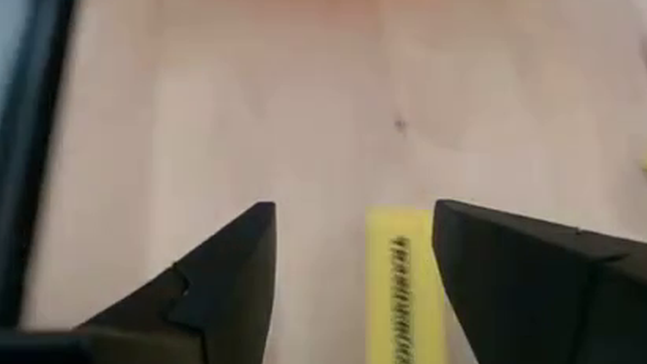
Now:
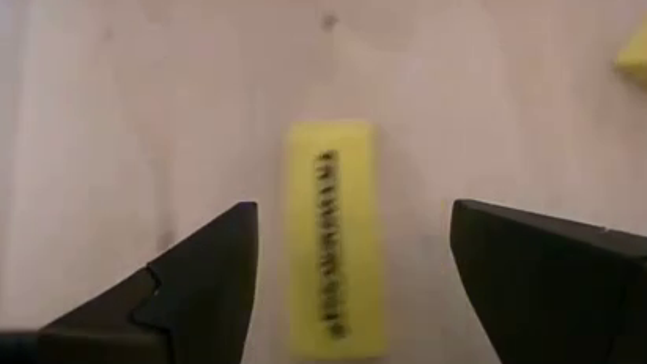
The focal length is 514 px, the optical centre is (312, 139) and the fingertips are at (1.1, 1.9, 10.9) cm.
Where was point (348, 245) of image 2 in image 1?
[416, 314]
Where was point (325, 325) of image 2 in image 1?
out of view
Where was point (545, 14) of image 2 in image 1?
[584, 122]
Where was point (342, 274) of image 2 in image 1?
[411, 339]
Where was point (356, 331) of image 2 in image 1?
out of view
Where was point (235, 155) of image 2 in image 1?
[324, 233]
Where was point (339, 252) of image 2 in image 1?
[410, 321]
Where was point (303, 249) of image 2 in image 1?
[380, 316]
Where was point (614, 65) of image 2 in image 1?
[644, 169]
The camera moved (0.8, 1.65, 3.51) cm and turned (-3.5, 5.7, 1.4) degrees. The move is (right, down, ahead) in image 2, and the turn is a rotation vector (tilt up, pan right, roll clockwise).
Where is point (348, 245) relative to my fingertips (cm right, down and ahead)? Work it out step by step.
Match in image 1: (416, 314)
Lens distortion: small
Without the rotation = (416, 314) rotated by (3.5, -5.7, -1.4) degrees = (366, 275)
Disparity in y = 275 - 245 = 30 px
Pixels from centre = 275 - 139 = 136 px
Depth = (focal length * move down - pixels from centre * move ahead) / disparity = (514 * 1.65 - 136 * 3.51) / 30 = (848.1 - 477.36) / 30 = 370.74 / 30 = 12.4 cm
Right of the camera = (x - centre x) * depth / focal length = (348 - 312) * 12.4 / 514 = 0.9 cm
Down from the camera = (y - centre y) * depth / focal length = (245 - 139) * 12.4 / 514 = 2.6 cm
Offset = (right, down, depth) - fingertips = (0.9, 2.6, 12.4) - (1.1, 1.9, 10.9) = (-0.2, 0.7, 1.5) cm
Would closing now pinch that exact spot? maybe
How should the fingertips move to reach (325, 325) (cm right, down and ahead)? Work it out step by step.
Match in image 1: out of view, so can't triangulate
Depth ~ 11.2 cm
Right of the camera = (x - centre x) * depth / focal length = (325 - 312) * 11.2 / 514 = 0.3 cm
Down from the camera = (y - centre y) * depth / focal length = (325 - 139) * 11.2 / 514 = 4.1 cm
Offset = (right, down, depth) - fingertips = (0.3, 4.1, 11.2) - (1.1, 1.9, 10.9) = (-0.8, 2.2, 0.3) cm
Would closing now pinch that exact spot? no
